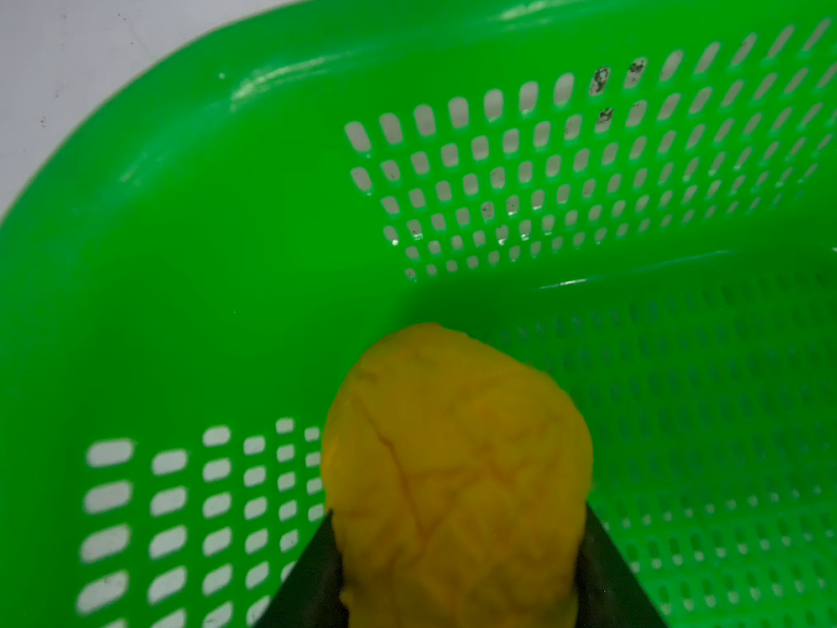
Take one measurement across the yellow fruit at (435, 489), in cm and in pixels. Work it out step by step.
Real size ~ 5.0 cm
Edges: (325, 489), (590, 489)
Size in pixels = 590 - 325 = 265 px
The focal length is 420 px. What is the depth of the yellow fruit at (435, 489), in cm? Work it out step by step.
Depth = focal length * real size / size in pixels = 420 * 5.0 / 265 = 7.9 cm
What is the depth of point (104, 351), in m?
0.077
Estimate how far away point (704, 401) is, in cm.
14.0
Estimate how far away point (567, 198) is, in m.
0.114
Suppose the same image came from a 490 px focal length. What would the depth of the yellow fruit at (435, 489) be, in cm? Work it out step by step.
Depth = focal length * real size / size in pixels = 490 * 5.0 / 265 = 9.2 cm
